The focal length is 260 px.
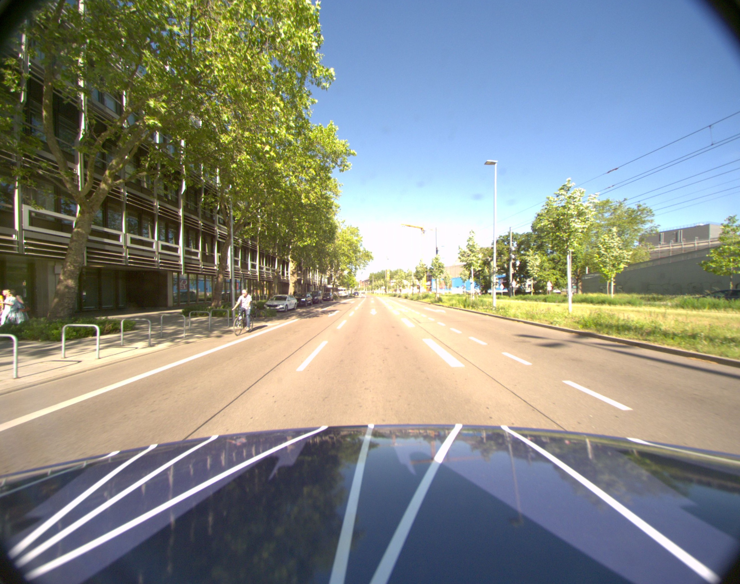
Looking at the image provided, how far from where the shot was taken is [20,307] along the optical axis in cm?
1060

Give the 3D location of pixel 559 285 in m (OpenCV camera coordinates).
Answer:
(35.95, -1.81, 49.72)

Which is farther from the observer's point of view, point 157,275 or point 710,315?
point 157,275

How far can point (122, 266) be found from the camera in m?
16.4

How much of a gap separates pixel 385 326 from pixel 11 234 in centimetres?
1682

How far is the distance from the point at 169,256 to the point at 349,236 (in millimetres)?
38568

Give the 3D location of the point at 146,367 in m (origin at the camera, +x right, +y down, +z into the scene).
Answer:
(-5.47, 1.77, 6.31)

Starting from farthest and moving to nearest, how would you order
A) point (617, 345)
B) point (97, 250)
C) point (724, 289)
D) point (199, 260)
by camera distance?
point (724, 289), point (199, 260), point (97, 250), point (617, 345)

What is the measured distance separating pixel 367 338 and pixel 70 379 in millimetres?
7196

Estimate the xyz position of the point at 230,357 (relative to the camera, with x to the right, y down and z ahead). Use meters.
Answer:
(-3.86, 1.70, 7.09)

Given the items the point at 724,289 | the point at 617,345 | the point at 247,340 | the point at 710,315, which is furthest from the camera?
the point at 724,289

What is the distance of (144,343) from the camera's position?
9145mm

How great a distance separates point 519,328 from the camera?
403 inches

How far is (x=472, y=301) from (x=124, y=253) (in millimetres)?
23384

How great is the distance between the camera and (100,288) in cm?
1904

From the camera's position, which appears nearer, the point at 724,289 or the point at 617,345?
the point at 617,345

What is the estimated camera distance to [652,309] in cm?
1526

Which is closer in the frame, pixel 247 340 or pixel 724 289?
pixel 247 340

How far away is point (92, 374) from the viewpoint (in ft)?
19.2

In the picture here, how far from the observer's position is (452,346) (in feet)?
25.1

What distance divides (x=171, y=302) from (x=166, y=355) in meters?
17.7

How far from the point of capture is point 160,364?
6.63 metres

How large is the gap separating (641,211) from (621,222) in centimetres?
361
